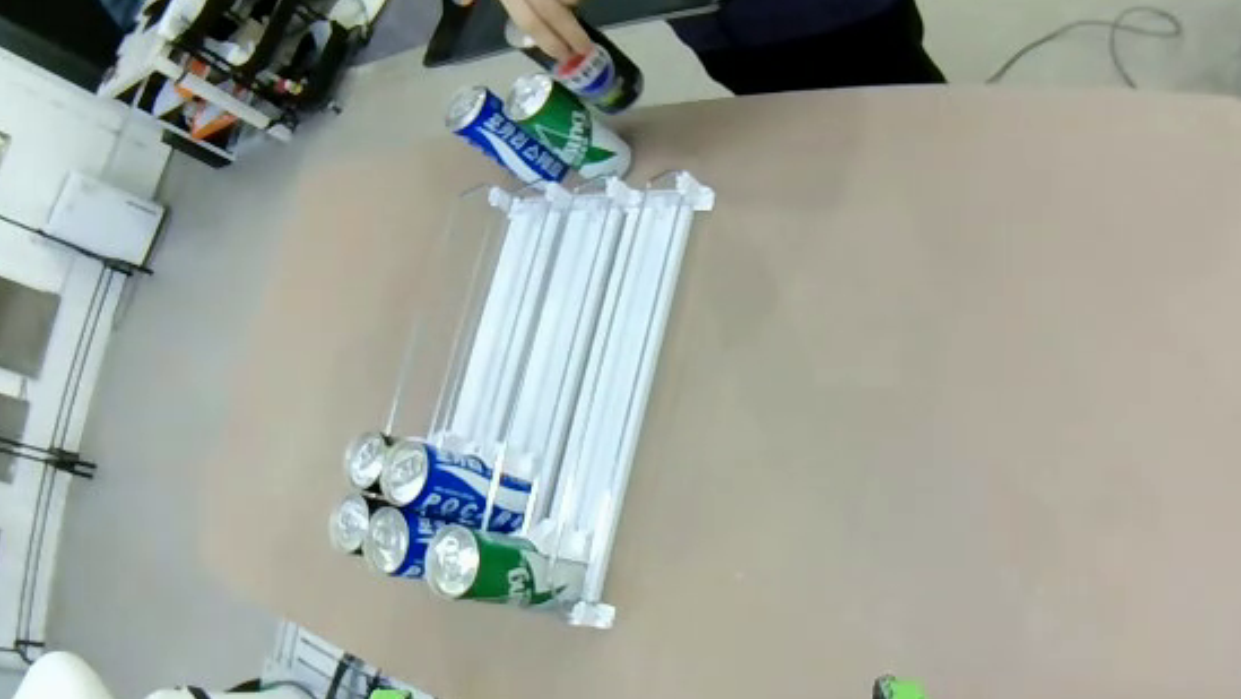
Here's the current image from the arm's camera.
The estimated width of the green can at x=473, y=564 is 4.5 centimeters.
Between the Pepsi can at x=432, y=480 and the rack at x=563, y=315, the one closer to the camera is the Pepsi can.
